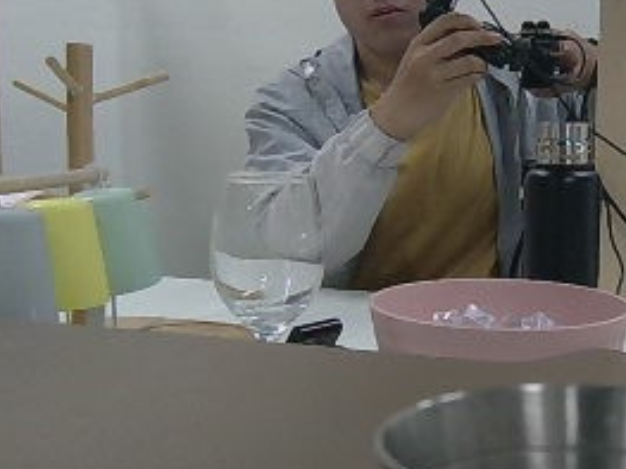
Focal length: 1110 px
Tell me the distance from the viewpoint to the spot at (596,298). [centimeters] 84.7 centimeters
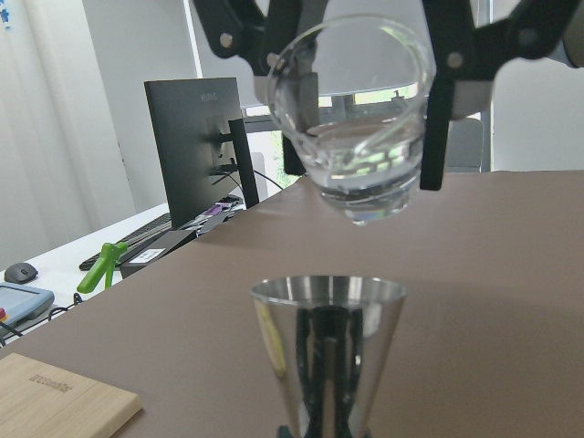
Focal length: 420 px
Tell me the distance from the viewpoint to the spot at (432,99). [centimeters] 15.2 centimeters
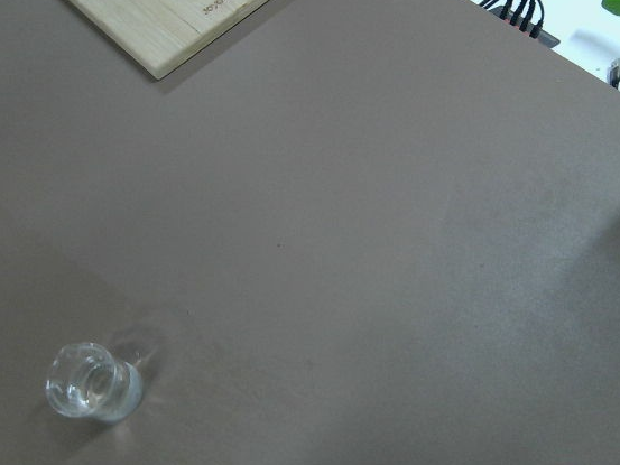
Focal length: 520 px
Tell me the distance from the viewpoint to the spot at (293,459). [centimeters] 38.0 centimeters
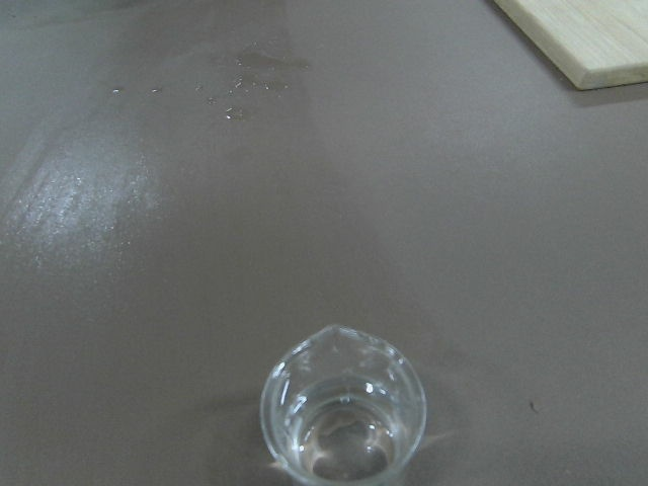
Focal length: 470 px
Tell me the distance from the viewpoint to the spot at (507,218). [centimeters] 26.9 centimeters
